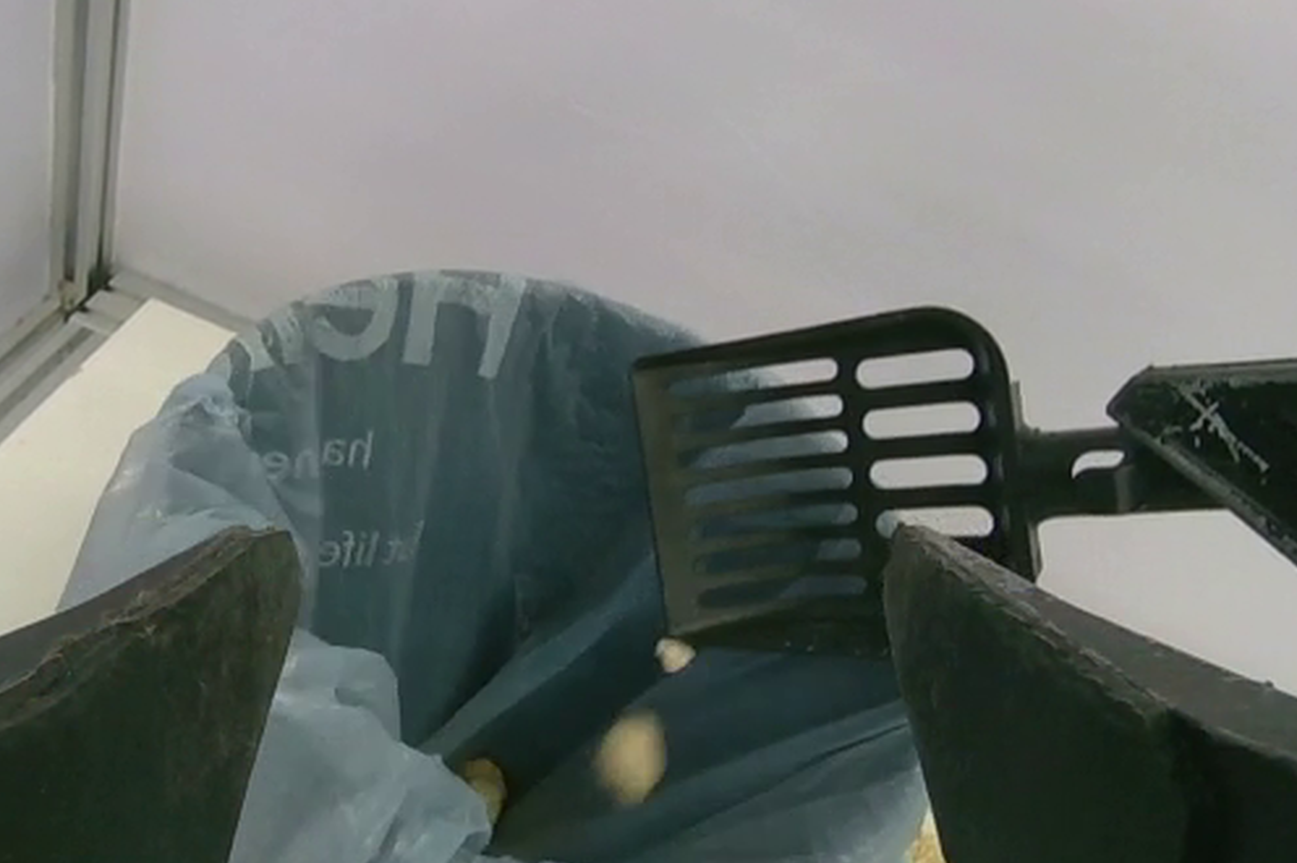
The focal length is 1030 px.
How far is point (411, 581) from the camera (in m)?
0.41
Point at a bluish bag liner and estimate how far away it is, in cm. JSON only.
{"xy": [432, 427], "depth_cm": 38.5}
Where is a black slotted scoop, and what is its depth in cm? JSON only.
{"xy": [793, 443], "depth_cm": 31.3}
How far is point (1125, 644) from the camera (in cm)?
9.8
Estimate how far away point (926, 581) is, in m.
0.13
